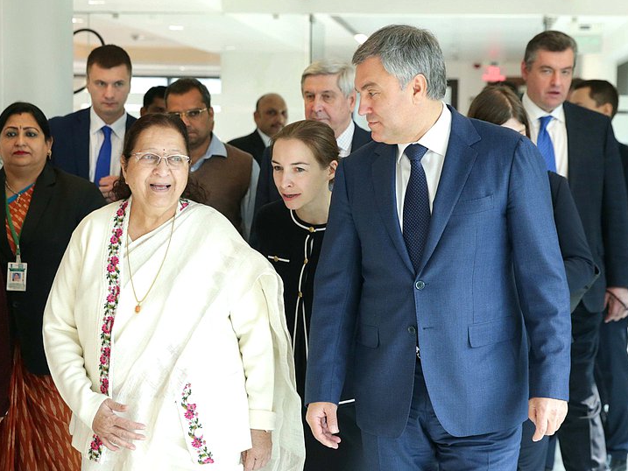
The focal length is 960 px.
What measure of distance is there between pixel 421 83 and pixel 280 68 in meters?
5.62

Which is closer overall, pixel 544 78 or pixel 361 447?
pixel 361 447

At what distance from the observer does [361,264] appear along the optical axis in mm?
2611

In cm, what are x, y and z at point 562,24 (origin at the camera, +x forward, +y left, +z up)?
(815, -212, 180)

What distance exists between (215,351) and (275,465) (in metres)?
0.51

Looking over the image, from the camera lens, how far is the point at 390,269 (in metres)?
2.48

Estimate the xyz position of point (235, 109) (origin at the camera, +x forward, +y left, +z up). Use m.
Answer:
(7.82, 0.64, 1.03)

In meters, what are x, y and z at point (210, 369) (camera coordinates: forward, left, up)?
(2.60, 0.28, -0.36)

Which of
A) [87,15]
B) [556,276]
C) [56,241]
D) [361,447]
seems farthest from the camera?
[87,15]

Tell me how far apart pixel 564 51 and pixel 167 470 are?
2644 mm

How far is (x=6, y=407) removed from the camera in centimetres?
314

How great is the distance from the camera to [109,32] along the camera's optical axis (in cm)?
783

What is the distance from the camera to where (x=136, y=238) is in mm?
2719

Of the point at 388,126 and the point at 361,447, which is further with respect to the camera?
the point at 361,447

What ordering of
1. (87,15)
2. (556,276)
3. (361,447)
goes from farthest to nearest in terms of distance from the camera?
(87,15) > (361,447) > (556,276)

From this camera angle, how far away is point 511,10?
7.92m

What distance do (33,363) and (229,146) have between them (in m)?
1.43

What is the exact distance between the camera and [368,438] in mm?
2628

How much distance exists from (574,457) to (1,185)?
99.5 inches

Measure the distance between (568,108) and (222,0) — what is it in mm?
4431

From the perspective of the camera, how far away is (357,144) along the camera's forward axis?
409 centimetres

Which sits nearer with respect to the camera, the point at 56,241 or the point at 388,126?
the point at 388,126

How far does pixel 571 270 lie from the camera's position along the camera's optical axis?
10.1ft
